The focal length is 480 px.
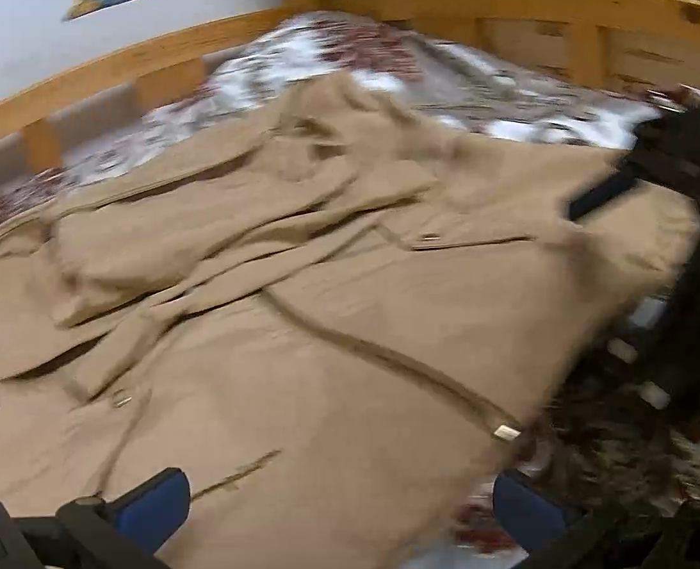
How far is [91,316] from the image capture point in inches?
13.40

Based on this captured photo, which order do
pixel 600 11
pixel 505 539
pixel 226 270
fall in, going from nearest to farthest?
pixel 505 539 < pixel 226 270 < pixel 600 11

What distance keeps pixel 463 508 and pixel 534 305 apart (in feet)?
0.42

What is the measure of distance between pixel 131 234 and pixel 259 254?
0.12 metres

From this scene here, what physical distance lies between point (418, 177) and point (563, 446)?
11.58 inches

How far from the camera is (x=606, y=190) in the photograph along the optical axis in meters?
0.24

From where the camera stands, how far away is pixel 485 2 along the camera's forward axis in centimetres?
58.4

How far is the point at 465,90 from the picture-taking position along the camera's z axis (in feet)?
1.96

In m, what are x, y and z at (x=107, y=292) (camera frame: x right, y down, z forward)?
(-0.187, 0.001, 0.336)

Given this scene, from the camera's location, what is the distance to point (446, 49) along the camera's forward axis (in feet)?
2.08

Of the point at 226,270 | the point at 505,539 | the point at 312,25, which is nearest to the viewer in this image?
the point at 505,539

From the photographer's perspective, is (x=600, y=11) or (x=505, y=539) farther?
(x=600, y=11)

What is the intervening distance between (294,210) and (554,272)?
0.21 meters

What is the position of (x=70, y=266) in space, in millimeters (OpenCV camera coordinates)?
(-235, -23, 354)

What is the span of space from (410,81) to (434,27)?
151 mm

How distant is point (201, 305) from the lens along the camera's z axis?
31.6 centimetres

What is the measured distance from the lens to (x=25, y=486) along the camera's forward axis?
0.20 metres

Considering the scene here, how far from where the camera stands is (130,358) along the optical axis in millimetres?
284

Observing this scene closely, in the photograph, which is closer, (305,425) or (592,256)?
(305,425)

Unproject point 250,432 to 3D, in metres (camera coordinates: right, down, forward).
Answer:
(-0.048, 0.070, 0.219)

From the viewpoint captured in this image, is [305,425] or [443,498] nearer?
[443,498]

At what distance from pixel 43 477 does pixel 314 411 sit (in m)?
0.15

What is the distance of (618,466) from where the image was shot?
178mm
